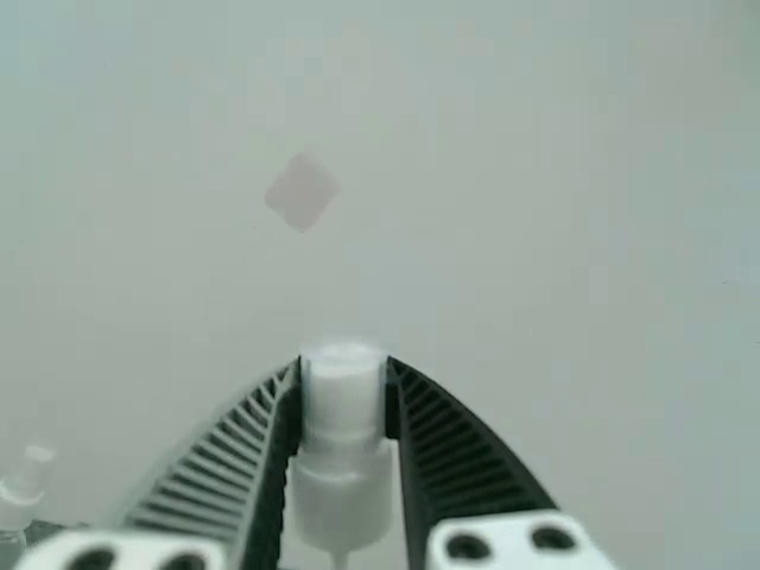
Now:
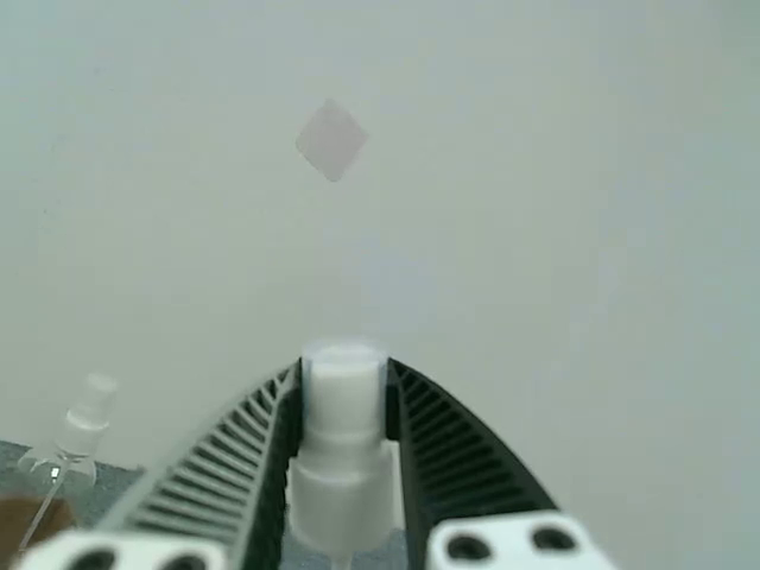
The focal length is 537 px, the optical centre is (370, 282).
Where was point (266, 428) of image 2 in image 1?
on the gripper
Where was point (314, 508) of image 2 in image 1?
moved
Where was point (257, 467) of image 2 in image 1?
on the gripper
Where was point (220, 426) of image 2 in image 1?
on the gripper
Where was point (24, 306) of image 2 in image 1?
out of view
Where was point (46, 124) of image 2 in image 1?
out of view
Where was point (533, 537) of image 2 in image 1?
on the gripper
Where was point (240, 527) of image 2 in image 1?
on the gripper
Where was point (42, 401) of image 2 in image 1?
out of view
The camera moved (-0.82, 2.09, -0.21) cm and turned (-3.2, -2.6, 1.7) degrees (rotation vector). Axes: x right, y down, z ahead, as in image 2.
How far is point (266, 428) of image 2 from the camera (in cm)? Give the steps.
Same point in image 1: it moves with the camera, so can't triangulate
Depth: about 10.3 cm
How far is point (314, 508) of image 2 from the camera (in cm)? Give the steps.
Same point in image 1: it moved, so can't triangulate
Depth: about 12.4 cm
